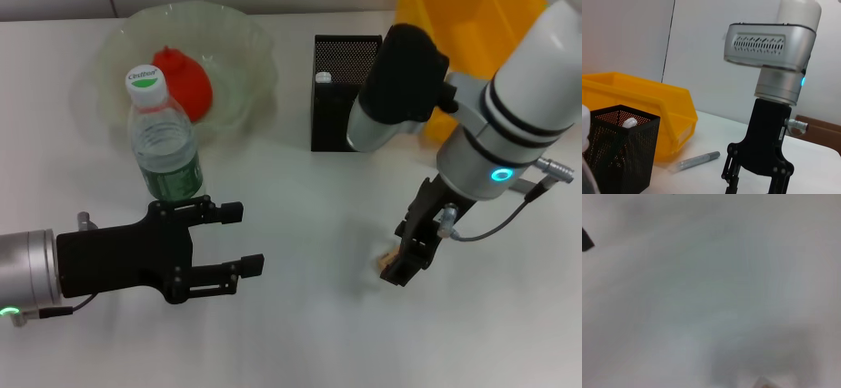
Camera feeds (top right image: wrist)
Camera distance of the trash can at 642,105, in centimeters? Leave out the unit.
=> 42.1
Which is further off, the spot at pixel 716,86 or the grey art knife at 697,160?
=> spot at pixel 716,86
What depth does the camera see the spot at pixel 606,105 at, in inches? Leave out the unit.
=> 17.2
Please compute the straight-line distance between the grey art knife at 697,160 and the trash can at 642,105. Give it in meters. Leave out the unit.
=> 0.147
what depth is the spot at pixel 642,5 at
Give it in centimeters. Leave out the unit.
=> 66.6
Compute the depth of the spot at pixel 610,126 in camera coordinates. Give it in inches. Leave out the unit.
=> 11.6
